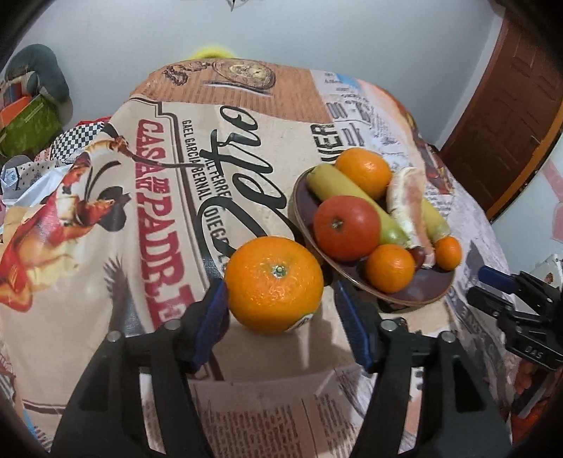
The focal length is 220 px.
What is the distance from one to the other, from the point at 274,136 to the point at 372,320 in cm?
26.8

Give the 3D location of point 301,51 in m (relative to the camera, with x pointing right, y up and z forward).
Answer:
(0.105, 0.958, 0.895)

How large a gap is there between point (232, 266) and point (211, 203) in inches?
3.37

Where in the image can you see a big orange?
[274,285]

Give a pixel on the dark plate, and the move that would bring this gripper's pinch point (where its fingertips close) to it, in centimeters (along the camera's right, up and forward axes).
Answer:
[429,289], offset (13.2, -2.1, 2.4)

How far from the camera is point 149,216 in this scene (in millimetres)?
164

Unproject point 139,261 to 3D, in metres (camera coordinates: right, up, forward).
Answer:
(-0.106, -0.026, 0.134)

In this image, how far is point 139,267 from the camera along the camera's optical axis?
0.132 meters

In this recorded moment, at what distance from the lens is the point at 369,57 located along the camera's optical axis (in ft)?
3.124

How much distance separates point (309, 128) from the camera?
12.47 inches

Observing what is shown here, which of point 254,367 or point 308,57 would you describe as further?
point 308,57

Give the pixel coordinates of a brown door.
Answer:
(510,116)

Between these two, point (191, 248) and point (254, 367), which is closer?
point (254, 367)

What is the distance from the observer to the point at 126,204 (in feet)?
0.499

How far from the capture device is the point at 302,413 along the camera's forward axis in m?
0.103

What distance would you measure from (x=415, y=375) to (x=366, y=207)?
150mm

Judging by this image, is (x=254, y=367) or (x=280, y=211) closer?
(x=254, y=367)

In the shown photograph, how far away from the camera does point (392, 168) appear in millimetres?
300

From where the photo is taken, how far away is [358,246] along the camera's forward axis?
5.41 inches

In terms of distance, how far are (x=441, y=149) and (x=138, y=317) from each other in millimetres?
2447
